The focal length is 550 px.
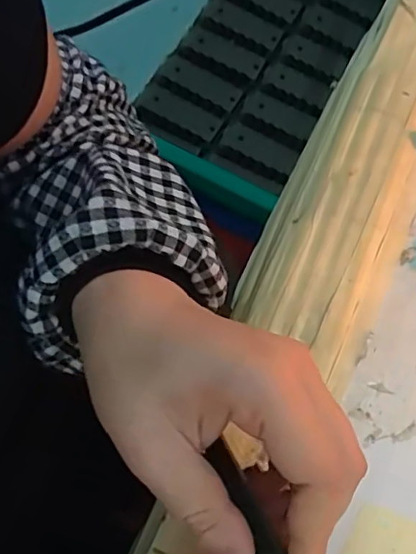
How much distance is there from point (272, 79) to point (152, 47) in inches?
6.70

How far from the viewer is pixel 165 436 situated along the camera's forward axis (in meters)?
0.187

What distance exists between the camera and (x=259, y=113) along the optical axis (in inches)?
24.19

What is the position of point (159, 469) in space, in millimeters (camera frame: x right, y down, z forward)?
(-16, 67, 185)

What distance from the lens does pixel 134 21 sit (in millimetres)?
703

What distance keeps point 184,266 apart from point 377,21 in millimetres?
245

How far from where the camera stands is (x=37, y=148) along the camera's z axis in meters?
0.326

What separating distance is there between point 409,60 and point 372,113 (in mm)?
50

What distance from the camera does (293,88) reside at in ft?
2.044

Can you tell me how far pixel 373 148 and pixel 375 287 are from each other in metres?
0.082

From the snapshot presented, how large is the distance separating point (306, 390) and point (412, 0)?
301 millimetres

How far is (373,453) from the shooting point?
25.7cm

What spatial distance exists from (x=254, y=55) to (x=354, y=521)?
1.761ft

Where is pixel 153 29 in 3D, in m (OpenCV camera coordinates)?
(-0.054, -0.277, 0.708)

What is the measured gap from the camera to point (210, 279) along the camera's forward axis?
0.822 feet

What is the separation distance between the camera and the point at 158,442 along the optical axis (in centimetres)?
18.7

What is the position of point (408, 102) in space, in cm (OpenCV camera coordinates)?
(12.2, -10.2, 33.1)

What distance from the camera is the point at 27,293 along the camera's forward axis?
23.7 cm
